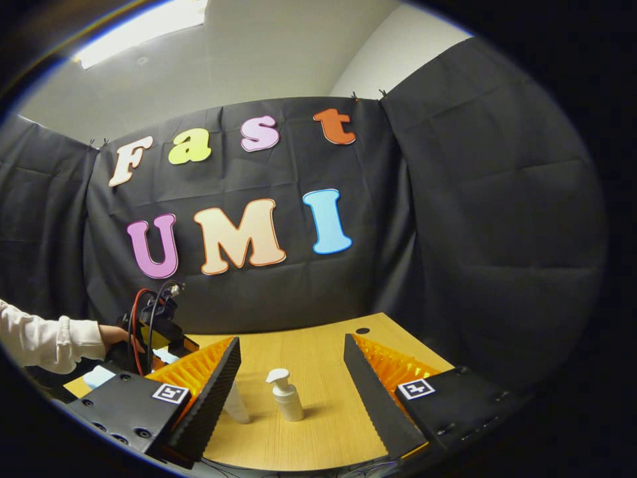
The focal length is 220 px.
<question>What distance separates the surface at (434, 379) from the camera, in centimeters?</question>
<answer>6.7</answer>
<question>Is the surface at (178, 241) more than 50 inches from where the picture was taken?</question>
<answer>No.</answer>
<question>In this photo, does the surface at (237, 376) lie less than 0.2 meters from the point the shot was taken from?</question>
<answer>No.</answer>
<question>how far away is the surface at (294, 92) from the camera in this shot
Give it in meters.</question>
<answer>2.082</answer>
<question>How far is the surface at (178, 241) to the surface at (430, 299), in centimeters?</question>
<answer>121.9</answer>
